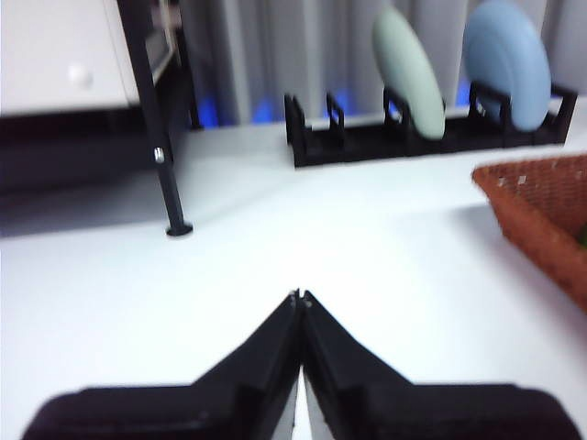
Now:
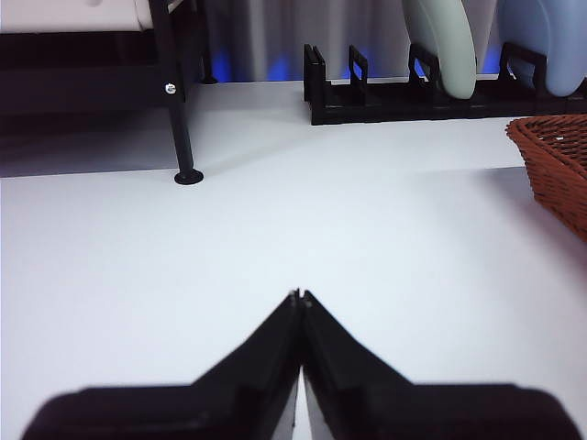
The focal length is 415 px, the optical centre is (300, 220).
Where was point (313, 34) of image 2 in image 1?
[293, 78]
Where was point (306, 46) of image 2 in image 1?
[286, 97]
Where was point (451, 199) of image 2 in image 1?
[426, 240]
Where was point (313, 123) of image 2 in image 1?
[296, 166]
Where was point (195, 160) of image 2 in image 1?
[185, 213]
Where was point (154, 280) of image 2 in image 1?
[149, 338]
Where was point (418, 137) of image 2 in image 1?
[395, 176]
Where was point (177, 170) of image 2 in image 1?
[168, 225]
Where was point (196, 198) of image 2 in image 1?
[187, 248]
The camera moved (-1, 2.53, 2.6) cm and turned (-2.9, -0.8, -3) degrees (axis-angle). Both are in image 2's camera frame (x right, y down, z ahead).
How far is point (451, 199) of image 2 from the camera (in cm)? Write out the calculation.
In image 1: (426, 240)
Lens distortion: small
With the camera's turn undone = (426, 240) rotated by (2.9, 0.8, 3) degrees = (431, 226)
Shift in y = 226 - 199 = 27 px
Pixels from centre = 226 - 220 = 6 px
Depth = (focal length * move down - pixels from centre * move ahead) / shift = (415 * 2.53 - 6 * 2.6) / 27 = (1049.95 - 15.6) / 27 = 1034.35 / 27 = 38.3 cm
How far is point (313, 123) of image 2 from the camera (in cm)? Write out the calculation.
In image 1: (296, 166)
Lens distortion: small
With the camera's turn undone = (296, 166) rotated by (2.9, 0.8, 3) degrees = (305, 145)
Shift in y = 145 - 123 = 22 px
Pixels from centre = 145 - 220 = -75 px
Depth = (focal length * move down - pixels from centre * move ahead) / shift = (415 * 2.53 - (-75) * 2.6) / 22 = (1049.95 - (-195)) / 22 = 1244.95 / 22 = 56.6 cm
